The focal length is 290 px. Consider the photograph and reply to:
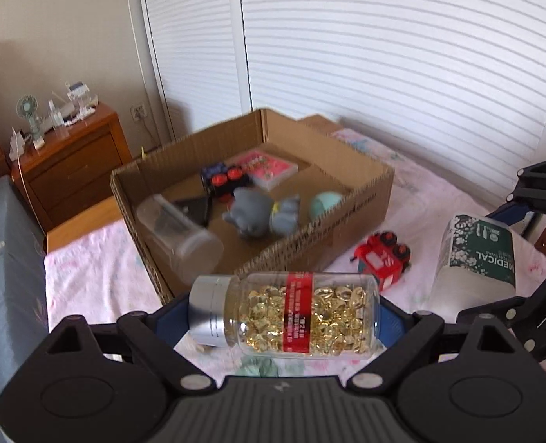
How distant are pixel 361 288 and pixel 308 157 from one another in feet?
0.975

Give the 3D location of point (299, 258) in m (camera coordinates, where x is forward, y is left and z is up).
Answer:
(0.246, -0.023, -0.032)

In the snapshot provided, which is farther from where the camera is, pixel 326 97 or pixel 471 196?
pixel 326 97

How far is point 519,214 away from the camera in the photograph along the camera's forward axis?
0.173 m

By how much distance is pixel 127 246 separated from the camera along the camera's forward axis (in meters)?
0.339

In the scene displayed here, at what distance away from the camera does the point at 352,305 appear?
0.399 feet

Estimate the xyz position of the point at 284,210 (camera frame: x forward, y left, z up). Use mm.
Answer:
(281, -11, 11)

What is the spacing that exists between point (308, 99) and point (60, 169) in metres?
0.882

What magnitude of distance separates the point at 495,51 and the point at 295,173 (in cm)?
39.6

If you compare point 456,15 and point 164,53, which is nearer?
point 456,15

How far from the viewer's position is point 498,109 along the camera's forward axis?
35.6 centimetres

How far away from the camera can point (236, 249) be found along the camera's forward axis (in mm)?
301

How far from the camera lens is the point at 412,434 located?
39 millimetres

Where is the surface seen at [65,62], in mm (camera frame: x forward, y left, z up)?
(916, 944, 726)

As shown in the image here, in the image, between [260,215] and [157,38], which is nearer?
[260,215]

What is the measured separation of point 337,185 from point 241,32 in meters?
0.600

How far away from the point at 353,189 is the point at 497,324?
0.287 meters

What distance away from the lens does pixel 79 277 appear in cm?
30.5

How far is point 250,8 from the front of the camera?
61.2 centimetres

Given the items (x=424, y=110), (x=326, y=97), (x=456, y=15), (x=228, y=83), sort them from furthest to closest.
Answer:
(x=228, y=83) → (x=326, y=97) → (x=424, y=110) → (x=456, y=15)

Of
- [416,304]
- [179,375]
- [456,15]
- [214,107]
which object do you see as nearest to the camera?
[179,375]

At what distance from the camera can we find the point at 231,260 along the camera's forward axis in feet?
0.957

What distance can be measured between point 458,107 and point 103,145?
1.106m
